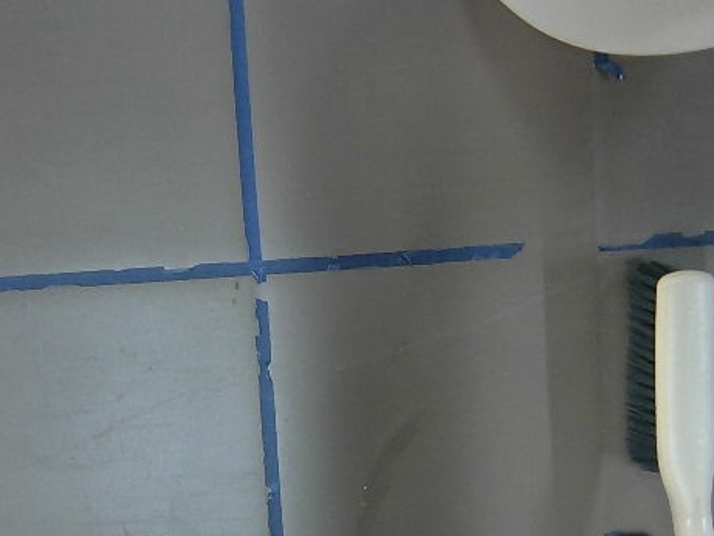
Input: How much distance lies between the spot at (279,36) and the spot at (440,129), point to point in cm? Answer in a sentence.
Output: The actual distance between the spot at (279,36) and the spot at (440,129) is close to 12.4 cm.
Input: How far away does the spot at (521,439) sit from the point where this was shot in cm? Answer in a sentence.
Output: The scene depth at the spot at (521,439) is 51.0 cm.
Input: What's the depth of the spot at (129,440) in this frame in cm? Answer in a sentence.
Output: From the lens, the spot at (129,440) is about 49.0 cm away.
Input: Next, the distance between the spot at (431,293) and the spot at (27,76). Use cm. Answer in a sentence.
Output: The spot at (431,293) and the spot at (27,76) are 30.7 cm apart.
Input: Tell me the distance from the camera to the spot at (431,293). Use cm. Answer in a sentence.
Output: Looking through the camera, the spot at (431,293) is about 50.0 cm away.
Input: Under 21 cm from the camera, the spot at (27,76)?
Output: no
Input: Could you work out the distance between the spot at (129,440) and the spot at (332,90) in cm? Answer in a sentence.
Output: The estimated distance from the spot at (332,90) to the spot at (129,440) is 27.8 cm.
